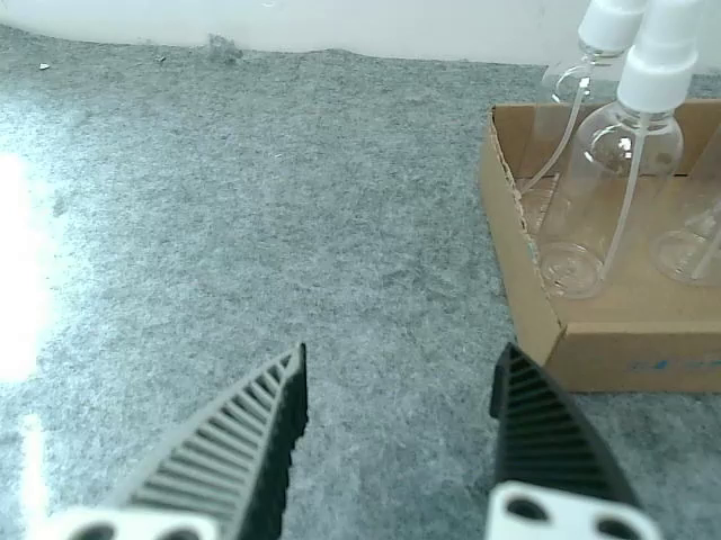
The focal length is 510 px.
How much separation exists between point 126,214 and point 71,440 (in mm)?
148

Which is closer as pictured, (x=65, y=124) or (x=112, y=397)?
(x=112, y=397)

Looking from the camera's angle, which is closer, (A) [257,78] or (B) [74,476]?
(B) [74,476]

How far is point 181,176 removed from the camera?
0.36 m

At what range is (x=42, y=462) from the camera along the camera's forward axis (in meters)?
0.24

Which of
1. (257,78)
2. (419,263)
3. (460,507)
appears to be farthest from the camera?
(257,78)

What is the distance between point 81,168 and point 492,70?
34.0 cm

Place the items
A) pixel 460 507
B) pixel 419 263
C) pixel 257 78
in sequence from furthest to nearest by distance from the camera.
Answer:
pixel 257 78, pixel 419 263, pixel 460 507

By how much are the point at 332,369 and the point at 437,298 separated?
0.245ft

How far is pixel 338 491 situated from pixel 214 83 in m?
0.35

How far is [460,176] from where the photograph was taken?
355 millimetres

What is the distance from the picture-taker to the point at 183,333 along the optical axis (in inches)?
10.91

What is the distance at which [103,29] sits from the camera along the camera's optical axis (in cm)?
49.5

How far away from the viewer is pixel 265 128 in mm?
390

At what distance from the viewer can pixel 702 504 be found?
0.735 feet

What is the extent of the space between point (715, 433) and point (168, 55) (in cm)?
49.1

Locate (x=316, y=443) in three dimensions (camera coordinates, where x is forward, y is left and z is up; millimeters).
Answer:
(241, 21, -80)

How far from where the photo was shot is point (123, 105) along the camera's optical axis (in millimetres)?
415

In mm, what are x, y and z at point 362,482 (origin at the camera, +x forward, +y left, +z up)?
(229, -1, -93)

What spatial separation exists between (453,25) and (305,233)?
0.887ft

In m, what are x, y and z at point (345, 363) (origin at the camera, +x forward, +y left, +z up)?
(0.265, 0.008, -0.047)

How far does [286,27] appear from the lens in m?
0.48
